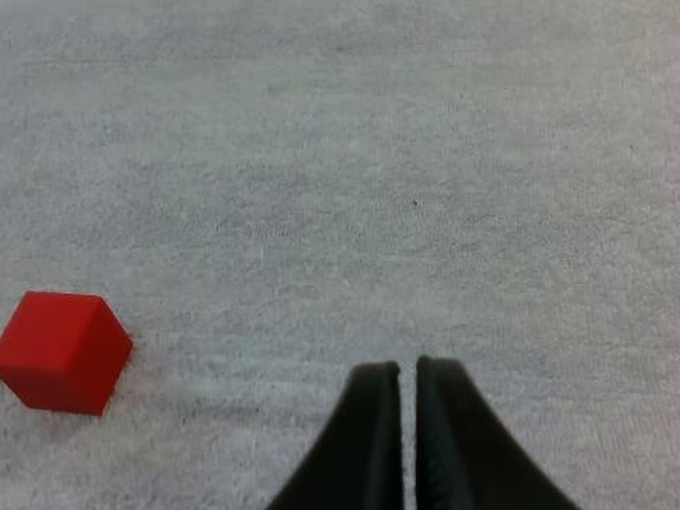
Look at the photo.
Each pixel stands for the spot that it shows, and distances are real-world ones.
distance from pixel column 165, row 484 to pixel column 240, row 280 is roughly 4.1 inches
Looking through the camera, pixel column 240, row 280 is about 16.0 inches away.
In camera coordinates, pixel column 603, row 273 has a depth of 14.5 inches.
